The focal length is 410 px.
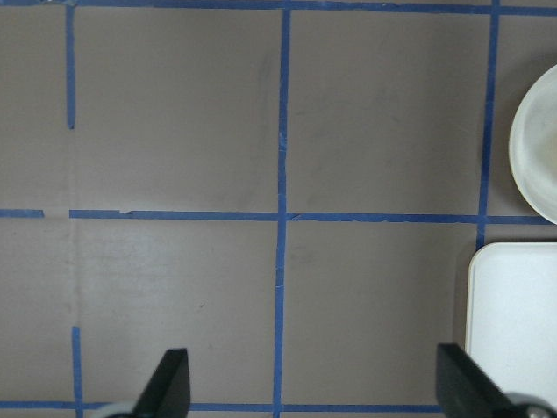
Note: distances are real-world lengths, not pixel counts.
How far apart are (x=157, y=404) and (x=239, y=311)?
39.0cm

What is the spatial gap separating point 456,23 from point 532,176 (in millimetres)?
196

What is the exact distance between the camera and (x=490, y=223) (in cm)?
48.4

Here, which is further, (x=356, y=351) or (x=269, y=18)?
(x=356, y=351)

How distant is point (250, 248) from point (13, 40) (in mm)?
358

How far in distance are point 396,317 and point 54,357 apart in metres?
0.422

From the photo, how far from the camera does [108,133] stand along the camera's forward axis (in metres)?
0.471

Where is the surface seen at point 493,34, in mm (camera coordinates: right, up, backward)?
(244, 198, -460)

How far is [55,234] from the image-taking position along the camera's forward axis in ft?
1.589

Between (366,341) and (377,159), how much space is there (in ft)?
0.726

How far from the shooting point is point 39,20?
45.7 centimetres

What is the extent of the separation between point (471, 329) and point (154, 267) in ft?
1.281

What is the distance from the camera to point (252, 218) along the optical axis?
483 mm

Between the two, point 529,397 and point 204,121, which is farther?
point 529,397

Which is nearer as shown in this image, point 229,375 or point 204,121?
point 204,121

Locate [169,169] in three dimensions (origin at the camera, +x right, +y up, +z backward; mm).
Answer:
(-127, 47, -476)

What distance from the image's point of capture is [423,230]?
1.590ft

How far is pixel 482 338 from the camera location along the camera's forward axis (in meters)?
0.496

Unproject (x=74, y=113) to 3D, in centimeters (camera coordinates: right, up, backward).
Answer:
(-23.5, 10.9, -46.9)

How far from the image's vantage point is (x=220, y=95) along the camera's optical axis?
46.7cm

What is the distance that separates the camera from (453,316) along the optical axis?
0.496 m
